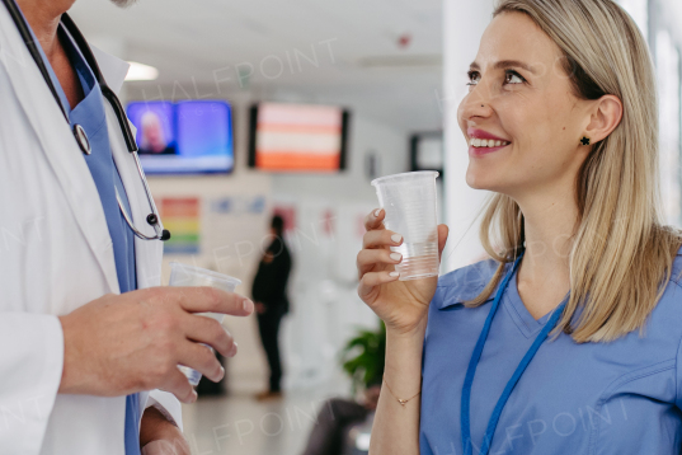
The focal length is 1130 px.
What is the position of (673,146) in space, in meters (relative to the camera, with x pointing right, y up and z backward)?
(2.26, 0.55, -7.49)

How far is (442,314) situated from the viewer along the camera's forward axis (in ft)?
5.44

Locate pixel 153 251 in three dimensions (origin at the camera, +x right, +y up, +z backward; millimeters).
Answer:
(-251, -31, -1539)

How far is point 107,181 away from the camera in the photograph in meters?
1.48

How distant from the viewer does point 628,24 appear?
1653 millimetres

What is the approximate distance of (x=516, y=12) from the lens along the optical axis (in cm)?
165

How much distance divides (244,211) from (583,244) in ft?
37.1

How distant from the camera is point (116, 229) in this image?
57.6 inches

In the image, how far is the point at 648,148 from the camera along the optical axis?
5.33ft

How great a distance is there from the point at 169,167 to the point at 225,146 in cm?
65

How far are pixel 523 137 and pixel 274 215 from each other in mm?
10649

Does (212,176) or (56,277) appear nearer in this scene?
(56,277)

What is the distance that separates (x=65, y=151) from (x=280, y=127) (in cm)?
1027

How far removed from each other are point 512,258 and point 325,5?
22.6 feet

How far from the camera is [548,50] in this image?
161 cm

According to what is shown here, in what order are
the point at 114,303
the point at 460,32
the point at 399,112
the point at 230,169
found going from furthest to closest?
the point at 399,112, the point at 230,169, the point at 460,32, the point at 114,303

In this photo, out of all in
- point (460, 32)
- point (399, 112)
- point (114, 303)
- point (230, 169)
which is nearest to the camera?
point (114, 303)

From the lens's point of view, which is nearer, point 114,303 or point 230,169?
point 114,303

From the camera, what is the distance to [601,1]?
5.37ft

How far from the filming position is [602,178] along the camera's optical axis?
1612 mm

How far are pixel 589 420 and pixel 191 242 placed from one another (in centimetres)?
1180

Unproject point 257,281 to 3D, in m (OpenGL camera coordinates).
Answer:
(-0.85, -0.55, -11.65)
